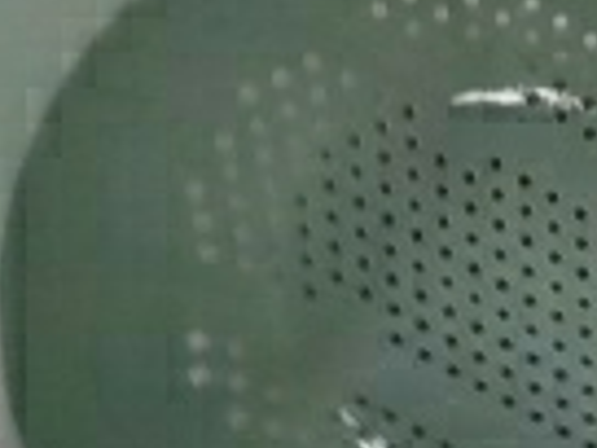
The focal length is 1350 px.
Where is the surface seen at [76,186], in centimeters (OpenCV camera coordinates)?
(-5.1, -0.9, 33.8)

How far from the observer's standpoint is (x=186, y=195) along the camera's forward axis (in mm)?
334

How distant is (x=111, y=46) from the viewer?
33.7cm

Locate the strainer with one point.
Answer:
(594,318)

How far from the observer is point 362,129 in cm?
32.8

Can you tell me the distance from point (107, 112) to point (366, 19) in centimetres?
6.5

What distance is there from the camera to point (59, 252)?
1.112 ft

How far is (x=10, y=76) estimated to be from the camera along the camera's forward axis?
1.120 feet

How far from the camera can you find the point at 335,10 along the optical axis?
1.082 ft

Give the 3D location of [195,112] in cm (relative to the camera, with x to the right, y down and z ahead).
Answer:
(-2.4, -2.6, 33.4)

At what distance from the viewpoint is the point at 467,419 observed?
12.50 inches

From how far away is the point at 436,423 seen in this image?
32.0 cm
